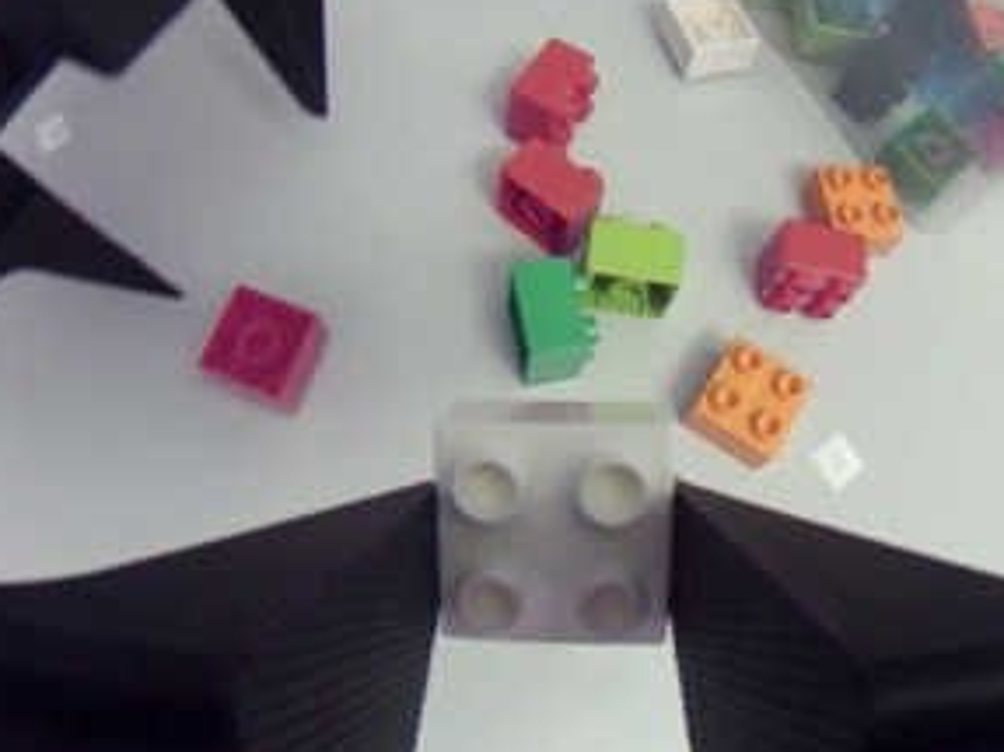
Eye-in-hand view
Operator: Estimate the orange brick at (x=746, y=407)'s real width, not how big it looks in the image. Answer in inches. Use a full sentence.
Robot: A grasp on the orange brick at (x=746, y=407) requires a jaw opening of about 1.3 inches.
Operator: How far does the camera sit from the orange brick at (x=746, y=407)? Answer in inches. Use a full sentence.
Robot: In camera coordinates, the orange brick at (x=746, y=407) has a depth of 10.0 inches.
